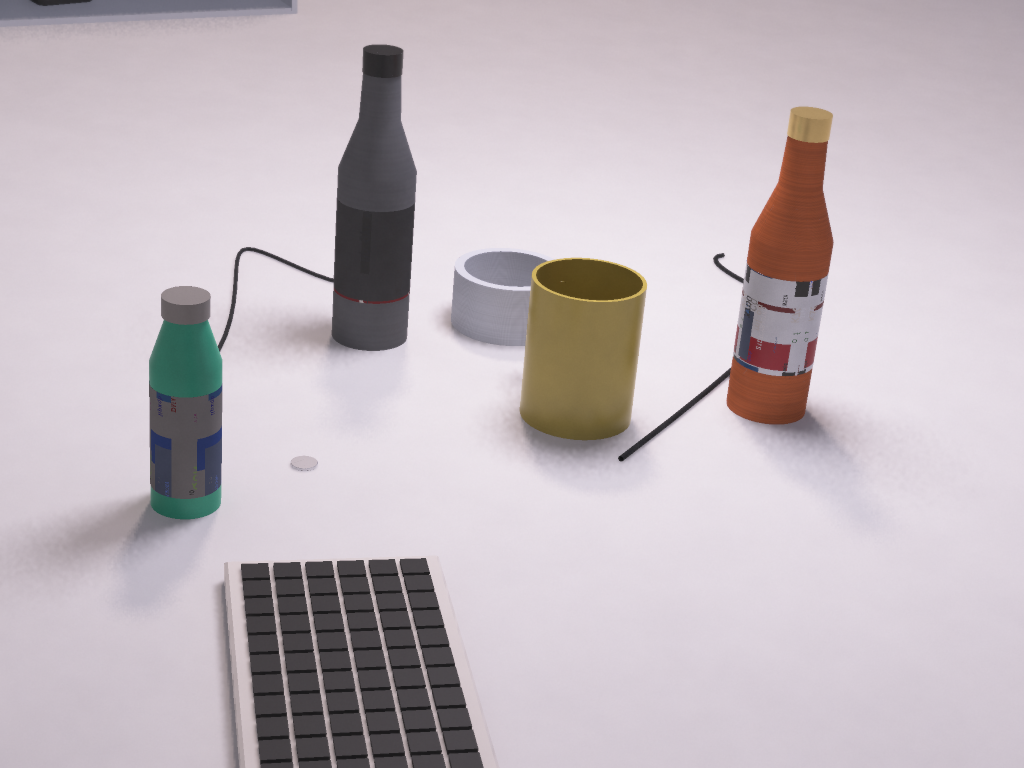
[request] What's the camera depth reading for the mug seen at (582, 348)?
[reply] Estimated at 124 cm.
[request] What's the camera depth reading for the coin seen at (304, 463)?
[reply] Estimated at 120 cm.
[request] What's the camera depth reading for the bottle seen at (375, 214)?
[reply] Estimated at 133 cm.
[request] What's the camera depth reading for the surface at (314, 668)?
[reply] Estimated at 96 cm.
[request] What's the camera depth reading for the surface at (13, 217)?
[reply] Estimated at 157 cm.
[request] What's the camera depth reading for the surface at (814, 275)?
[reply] Estimated at 127 cm.
